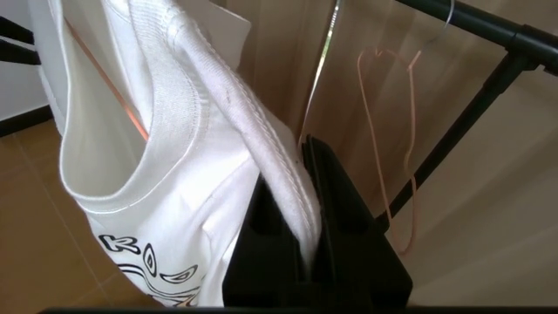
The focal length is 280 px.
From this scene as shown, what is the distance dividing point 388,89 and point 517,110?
0.820 feet

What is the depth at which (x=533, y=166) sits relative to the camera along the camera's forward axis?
0.55m

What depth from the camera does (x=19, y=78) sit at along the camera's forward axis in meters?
1.34

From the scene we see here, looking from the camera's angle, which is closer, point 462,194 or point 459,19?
point 459,19

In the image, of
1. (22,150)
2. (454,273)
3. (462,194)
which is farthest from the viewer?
(22,150)

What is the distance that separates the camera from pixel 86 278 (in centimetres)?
115.3

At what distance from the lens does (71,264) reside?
117.3cm

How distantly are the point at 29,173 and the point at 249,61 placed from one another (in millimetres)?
1282

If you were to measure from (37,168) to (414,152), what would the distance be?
5.685ft

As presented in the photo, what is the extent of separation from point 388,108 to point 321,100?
0.700ft

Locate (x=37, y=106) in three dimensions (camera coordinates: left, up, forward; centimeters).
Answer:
(128.2, 27.6, 147.5)

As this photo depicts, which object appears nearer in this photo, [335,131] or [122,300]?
[335,131]

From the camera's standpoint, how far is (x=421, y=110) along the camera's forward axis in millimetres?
652

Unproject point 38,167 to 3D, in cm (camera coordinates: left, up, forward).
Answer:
(123.6, -4.7, 142.9)

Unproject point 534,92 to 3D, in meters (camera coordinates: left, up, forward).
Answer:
(-0.435, 0.114, 0.476)

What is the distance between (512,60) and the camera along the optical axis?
0.912ft

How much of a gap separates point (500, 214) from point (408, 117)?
30.0 centimetres

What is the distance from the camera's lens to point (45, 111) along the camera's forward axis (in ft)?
4.96

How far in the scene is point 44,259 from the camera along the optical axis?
115.6cm

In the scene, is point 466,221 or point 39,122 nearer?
point 466,221

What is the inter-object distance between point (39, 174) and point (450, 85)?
1783 millimetres

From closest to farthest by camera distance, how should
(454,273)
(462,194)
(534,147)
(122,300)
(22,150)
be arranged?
(534,147) → (462,194) → (454,273) → (122,300) → (22,150)

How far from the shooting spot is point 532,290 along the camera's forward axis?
2.213ft
